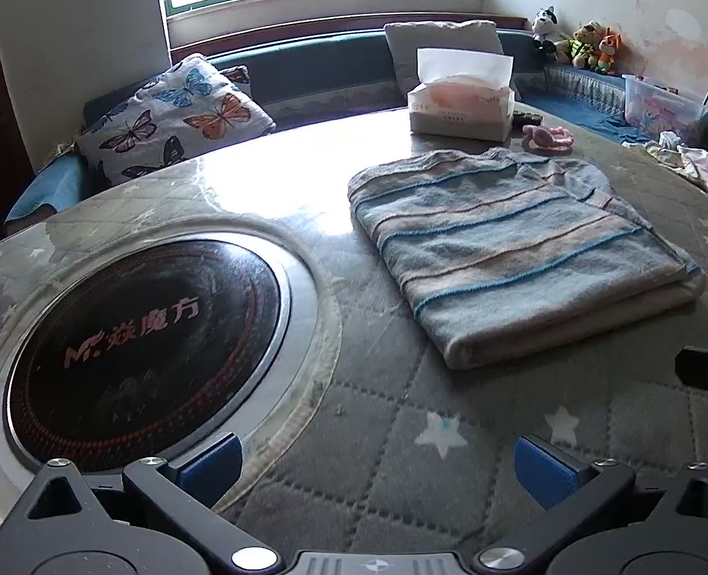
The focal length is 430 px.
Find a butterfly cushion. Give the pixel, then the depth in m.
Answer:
(176, 122), 1.332 m

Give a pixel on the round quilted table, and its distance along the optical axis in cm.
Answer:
(433, 429), 18.7 cm

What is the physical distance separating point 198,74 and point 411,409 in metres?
1.63

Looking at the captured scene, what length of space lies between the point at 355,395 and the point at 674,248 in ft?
0.83

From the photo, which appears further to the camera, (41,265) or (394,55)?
(394,55)

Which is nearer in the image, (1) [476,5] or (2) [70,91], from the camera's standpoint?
(2) [70,91]

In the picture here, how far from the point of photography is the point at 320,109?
179.0 centimetres

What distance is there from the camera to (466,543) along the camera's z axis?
0.14 meters

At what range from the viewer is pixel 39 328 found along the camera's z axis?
0.956 ft

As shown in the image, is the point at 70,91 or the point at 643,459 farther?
the point at 70,91

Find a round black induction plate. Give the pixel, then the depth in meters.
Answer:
(148, 345), 0.260 meters

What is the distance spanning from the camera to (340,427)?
195 mm

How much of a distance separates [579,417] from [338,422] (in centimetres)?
11.9

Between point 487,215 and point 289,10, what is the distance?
7.976 feet

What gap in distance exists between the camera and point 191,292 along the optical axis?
0.30 meters

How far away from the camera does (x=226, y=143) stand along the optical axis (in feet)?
4.56

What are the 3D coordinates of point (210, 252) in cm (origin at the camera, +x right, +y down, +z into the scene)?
(-11.9, -3.1, 34.0)

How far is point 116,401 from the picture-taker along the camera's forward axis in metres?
0.23

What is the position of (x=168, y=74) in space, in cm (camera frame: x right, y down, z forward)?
(-72.7, -84.9, 140.6)

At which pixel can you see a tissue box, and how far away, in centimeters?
[460,105], 47.1 centimeters

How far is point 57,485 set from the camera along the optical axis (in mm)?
73
